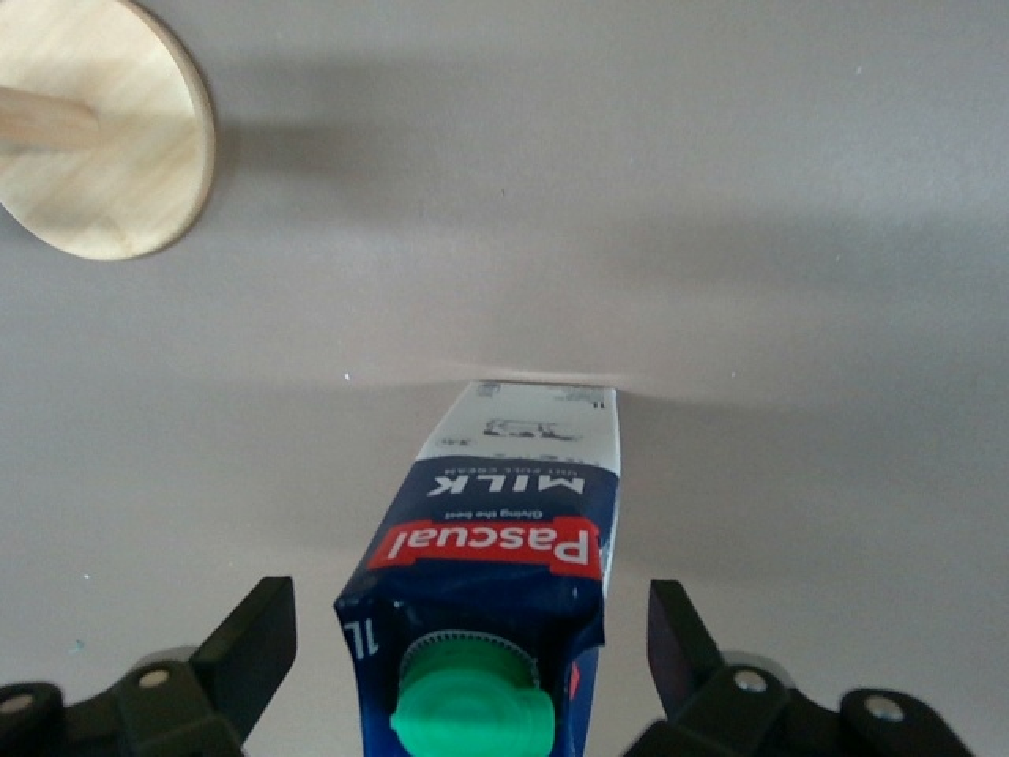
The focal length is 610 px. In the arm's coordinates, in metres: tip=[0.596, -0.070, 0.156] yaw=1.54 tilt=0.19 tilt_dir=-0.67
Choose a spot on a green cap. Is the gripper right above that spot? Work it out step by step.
Green cap: pixel (470, 701)
Going straight down, the gripper lands at: (471, 616)
Gap right in the picture ~ 0.007 m
Gap up in the picture ~ 0.006 m, after correcting for the viewing angle (in raw pixels, the point is below the landing spot)
Picture right, in the arm's axes = (cos(yaw), sin(yaw)) = (cos(1.54), sin(1.54)) = (0.031, 1.000)
Picture up, in the arm's axes = (-sin(yaw), cos(yaw)) = (-1.000, 0.031)
Move = gap right * picture right + gap up * picture up = 0.007 * (0.031, 1.000) + 0.006 * (-1.000, 0.031) = (-0.006, 0.007) m
Target = tip + move = (0.596, -0.070) + (-0.006, 0.007) = (0.590, -0.063) m
Length of the move = sqrt((-0.006)**2 + 0.007**2) = 0.009 m
Lined up (within 0.02 m)? 0.009 < 0.02, so yes
